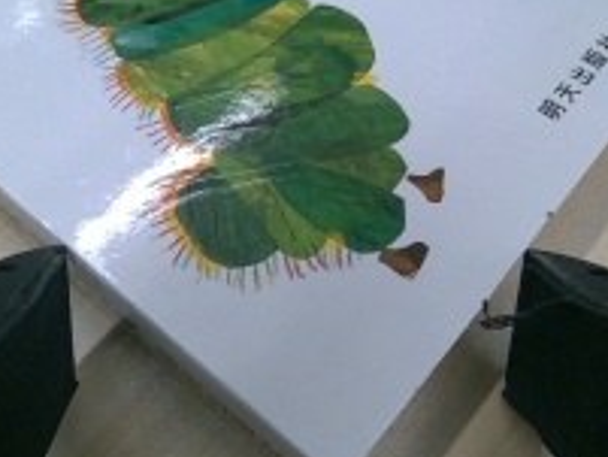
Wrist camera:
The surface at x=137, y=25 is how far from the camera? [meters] 0.120 meters
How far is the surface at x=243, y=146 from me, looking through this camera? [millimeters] 108 millimeters
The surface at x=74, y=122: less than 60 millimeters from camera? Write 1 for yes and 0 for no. 0
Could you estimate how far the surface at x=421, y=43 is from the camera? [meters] 0.109 meters
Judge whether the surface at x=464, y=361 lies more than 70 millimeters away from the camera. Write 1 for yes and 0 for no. 1
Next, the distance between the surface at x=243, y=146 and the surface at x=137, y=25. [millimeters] 33 millimeters
